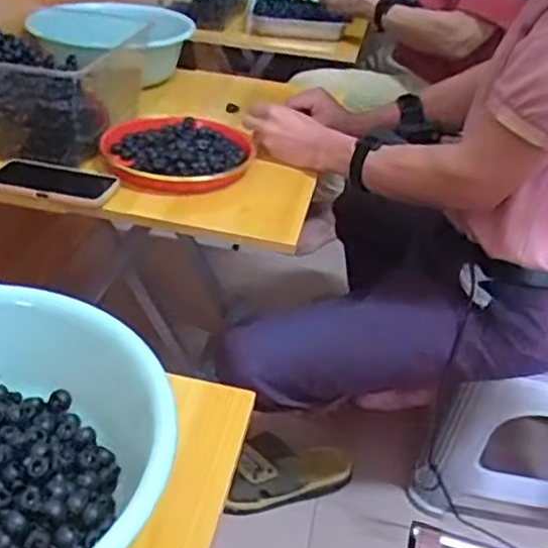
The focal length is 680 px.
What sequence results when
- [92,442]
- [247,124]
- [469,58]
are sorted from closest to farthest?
[92,442], [247,124], [469,58]

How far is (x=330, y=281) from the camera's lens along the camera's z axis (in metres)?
1.616

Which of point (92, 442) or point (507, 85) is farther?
point (507, 85)

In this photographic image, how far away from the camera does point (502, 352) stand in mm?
934

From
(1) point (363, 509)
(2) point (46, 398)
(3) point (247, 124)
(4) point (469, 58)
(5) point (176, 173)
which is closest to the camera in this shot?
(2) point (46, 398)

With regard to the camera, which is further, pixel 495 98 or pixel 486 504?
pixel 486 504

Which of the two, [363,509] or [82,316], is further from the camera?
[363,509]

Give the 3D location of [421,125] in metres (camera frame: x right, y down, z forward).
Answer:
(0.217, -0.220, 1.032)

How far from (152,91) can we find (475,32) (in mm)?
616

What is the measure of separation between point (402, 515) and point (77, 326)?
0.762 m

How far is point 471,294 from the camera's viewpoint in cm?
90.3

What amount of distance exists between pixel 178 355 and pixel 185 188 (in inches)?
15.84

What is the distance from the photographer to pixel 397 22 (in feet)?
4.325

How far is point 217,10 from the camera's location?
1404mm

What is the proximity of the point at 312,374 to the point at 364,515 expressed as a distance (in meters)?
0.309

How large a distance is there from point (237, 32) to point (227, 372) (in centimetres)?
80.8

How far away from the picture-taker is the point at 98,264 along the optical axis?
113.2cm

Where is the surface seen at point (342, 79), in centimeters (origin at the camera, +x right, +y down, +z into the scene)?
(14.1, -40.5, 143.5)

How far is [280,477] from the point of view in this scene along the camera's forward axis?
106.7cm

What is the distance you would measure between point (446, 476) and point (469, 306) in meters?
0.304

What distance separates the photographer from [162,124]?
0.983 meters

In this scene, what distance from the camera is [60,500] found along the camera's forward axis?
426mm

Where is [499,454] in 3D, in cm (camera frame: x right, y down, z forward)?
(41.5, 33.5, 128.6)
